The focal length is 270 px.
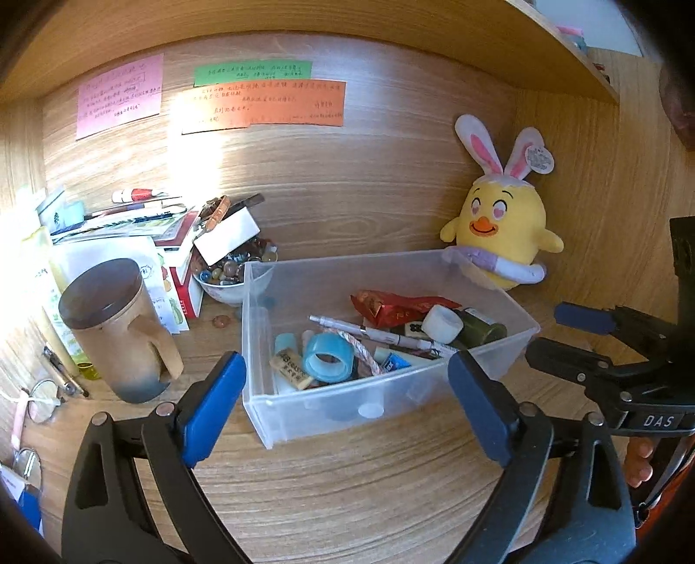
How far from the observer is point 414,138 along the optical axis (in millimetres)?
345

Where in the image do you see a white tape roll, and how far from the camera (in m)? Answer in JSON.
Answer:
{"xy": [442, 323], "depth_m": 0.248}

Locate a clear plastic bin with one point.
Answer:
(348, 277)

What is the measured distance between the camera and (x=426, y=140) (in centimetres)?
35.1

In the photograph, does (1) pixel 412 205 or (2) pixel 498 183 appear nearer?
(2) pixel 498 183

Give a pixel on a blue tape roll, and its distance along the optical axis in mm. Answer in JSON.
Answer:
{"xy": [328, 358], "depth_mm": 202}

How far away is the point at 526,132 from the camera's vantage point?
1.036 ft

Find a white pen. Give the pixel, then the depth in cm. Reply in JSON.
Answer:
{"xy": [369, 333], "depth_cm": 26.0}

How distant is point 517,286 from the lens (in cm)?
39.7

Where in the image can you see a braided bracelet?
[361,352]

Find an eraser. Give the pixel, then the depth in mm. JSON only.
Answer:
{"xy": [292, 368], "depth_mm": 212}

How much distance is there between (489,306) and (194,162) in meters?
0.395

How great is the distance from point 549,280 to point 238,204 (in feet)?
1.552

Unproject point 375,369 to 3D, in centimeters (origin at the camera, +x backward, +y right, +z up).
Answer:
(-21.6, 2.4, -7.5)

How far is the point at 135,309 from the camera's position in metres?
0.156

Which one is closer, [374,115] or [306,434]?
[306,434]

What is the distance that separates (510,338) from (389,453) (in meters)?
0.138

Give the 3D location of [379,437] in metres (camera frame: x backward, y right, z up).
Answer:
(-0.192, 0.027, -0.129)

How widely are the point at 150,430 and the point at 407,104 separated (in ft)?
1.369

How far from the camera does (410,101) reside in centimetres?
31.1

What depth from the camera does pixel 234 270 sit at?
276mm

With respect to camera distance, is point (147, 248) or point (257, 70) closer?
point (147, 248)

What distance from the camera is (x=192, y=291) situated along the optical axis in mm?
269
